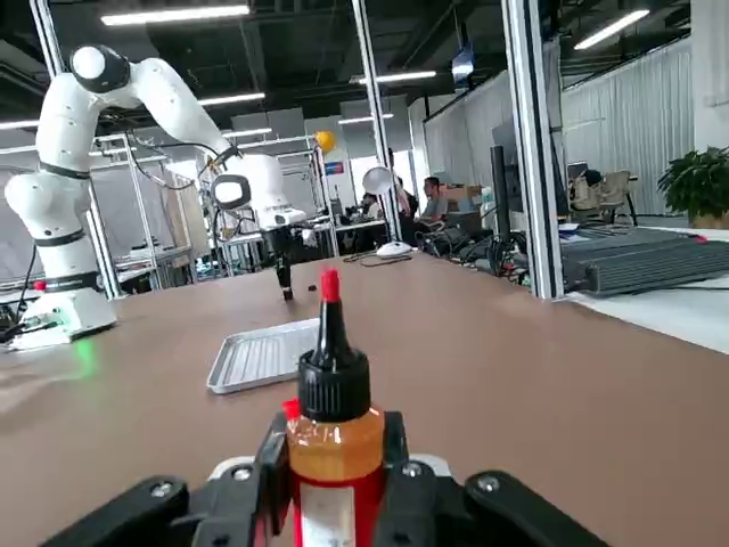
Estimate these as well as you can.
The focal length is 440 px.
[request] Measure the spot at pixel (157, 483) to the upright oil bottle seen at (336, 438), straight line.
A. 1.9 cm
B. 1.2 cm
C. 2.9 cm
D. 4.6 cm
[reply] D. 4.6 cm
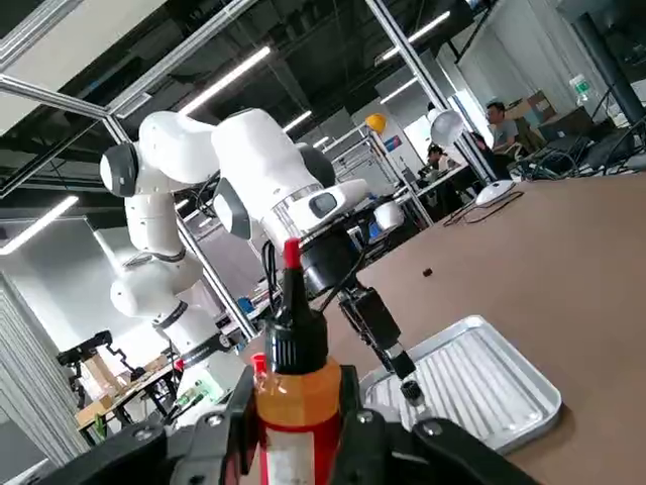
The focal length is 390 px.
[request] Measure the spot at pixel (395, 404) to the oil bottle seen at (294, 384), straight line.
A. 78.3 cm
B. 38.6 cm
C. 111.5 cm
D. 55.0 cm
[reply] B. 38.6 cm
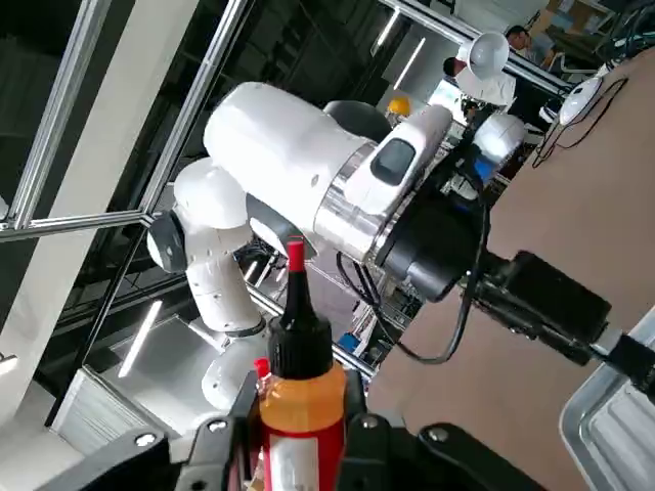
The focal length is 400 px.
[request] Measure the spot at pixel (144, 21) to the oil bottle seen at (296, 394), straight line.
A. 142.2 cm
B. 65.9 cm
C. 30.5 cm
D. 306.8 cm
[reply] D. 306.8 cm
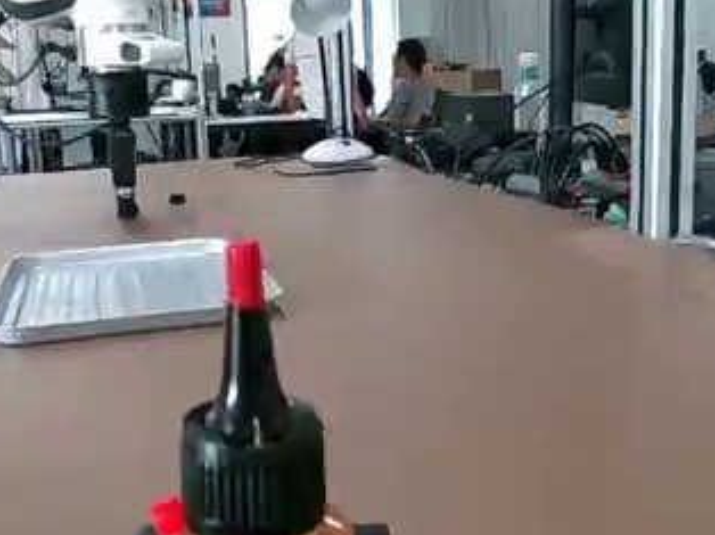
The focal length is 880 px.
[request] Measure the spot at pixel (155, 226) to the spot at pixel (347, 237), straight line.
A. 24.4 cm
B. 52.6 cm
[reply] A. 24.4 cm
